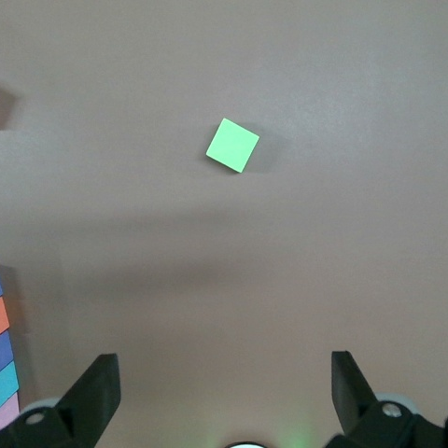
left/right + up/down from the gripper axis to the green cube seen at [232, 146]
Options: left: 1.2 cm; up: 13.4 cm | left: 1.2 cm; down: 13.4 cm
left: 1.2 cm; up: 13.4 cm

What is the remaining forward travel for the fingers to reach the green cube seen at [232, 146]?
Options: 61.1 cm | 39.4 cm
39.4 cm

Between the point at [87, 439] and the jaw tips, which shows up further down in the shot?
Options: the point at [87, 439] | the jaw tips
the point at [87, 439]

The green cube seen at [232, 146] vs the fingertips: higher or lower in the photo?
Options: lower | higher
higher

